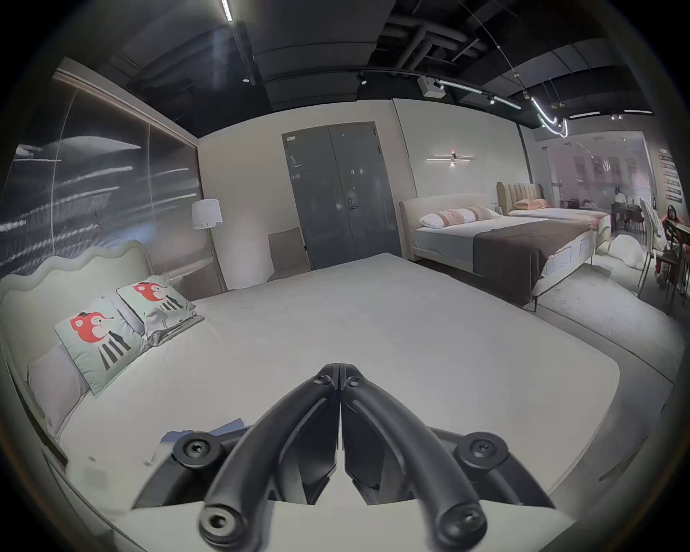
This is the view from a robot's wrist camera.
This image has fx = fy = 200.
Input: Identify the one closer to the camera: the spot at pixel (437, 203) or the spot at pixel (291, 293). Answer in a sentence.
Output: The spot at pixel (291, 293) is nearer the lens.
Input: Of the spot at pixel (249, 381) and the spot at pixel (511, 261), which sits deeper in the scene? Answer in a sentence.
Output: It's the spot at pixel (511, 261).
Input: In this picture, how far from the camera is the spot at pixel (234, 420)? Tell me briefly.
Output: 29.4 cm or so.
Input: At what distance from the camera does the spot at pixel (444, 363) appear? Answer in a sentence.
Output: The camera is 36.0 cm from the spot at pixel (444, 363).
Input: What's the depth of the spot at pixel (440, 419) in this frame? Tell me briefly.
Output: Somewhere near 24.5 cm.
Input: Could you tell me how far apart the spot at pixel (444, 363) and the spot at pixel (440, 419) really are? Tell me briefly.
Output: Estimated: 13.5 cm.
